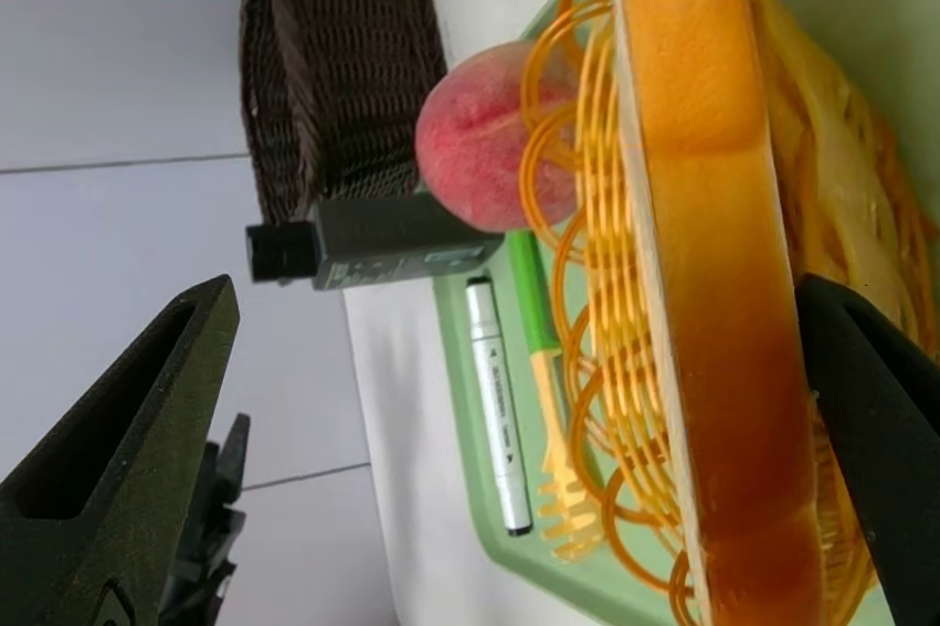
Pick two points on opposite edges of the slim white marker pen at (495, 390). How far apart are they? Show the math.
Real size ≈ 14.9 cm
Edge pixels: (476, 279), (520, 534)
Size in pixels = √((520 - 476)² + (534 - 279)²) = 259 px
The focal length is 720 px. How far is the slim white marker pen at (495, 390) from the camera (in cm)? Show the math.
Depth = focal length × real size / size in pixels = 720 × 14.9 / 259 = 41.4 cm
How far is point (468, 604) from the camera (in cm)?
56.3
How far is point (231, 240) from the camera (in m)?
0.89
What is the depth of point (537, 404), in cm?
38.2
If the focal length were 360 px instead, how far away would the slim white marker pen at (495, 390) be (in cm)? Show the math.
Depth = focal length × real size / size in pixels = 360 × 14.9 / 259 = 20.7 cm
